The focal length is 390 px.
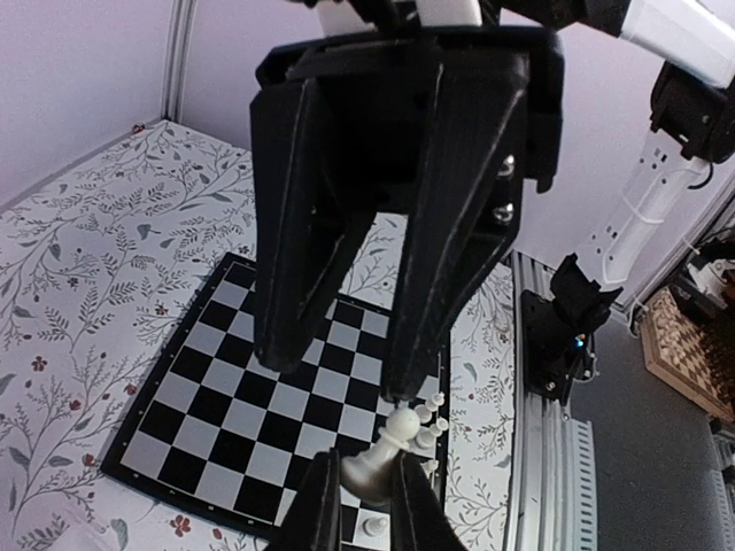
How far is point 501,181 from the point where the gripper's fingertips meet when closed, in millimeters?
86

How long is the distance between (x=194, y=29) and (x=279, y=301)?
0.74 metres

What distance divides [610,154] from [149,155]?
0.76 meters

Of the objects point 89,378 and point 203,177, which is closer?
point 89,378

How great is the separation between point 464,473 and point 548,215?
19.02 inches

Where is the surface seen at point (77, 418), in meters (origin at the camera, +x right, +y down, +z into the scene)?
(-0.246, 0.128, 0.258)

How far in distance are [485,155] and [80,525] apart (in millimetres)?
348

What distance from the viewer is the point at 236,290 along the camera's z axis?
0.40m

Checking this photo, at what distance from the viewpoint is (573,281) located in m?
0.43

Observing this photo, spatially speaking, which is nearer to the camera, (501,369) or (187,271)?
(187,271)

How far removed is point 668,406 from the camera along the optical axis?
511mm

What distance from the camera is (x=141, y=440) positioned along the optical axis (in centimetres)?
25.8

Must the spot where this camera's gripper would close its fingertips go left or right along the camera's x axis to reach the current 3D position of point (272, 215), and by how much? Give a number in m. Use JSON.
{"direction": "left", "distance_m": 0.023}

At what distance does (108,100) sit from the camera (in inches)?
20.64

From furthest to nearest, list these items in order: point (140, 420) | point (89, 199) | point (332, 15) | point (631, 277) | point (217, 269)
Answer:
point (631, 277), point (89, 199), point (217, 269), point (140, 420), point (332, 15)

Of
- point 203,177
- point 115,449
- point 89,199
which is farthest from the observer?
point 203,177

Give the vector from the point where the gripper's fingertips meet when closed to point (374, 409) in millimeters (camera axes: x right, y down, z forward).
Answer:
(10, 80, 259)

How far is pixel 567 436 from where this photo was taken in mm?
411

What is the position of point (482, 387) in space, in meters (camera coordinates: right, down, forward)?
(0.140, 0.139, 0.435)

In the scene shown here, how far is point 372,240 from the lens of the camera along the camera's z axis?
22.56 inches

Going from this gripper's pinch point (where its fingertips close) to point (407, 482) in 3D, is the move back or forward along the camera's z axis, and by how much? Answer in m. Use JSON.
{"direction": "back", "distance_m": 0.017}

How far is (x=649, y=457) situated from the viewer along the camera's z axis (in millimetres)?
419

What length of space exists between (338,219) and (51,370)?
335 millimetres

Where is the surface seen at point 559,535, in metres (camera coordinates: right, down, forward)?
(0.204, 0.278, 0.309)

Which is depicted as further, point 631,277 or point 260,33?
point 631,277

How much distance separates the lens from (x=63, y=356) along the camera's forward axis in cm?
29.0

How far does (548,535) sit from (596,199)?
539mm
